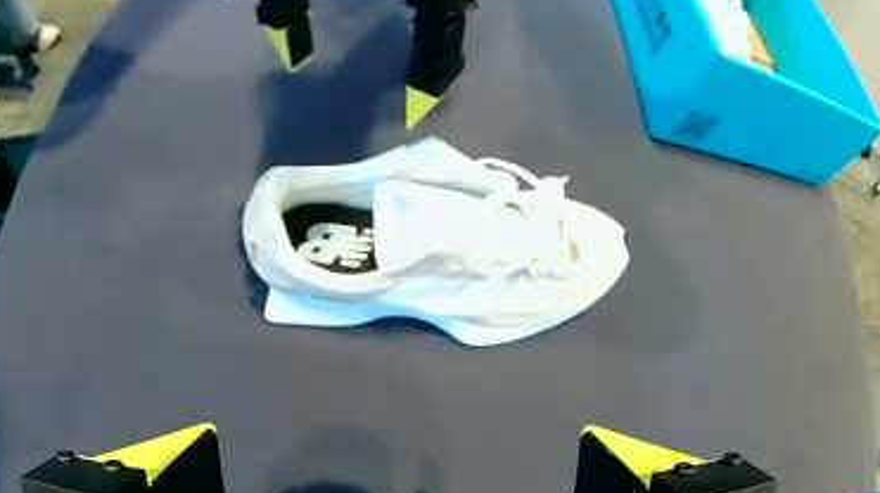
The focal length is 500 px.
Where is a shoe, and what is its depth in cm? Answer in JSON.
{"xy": [397, 257], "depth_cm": 31.3}
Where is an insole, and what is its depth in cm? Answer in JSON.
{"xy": [328, 233], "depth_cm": 35.3}
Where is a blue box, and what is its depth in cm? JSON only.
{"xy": [798, 119], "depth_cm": 40.1}
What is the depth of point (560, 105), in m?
0.48
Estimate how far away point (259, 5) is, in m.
0.26
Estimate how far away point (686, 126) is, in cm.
45.2
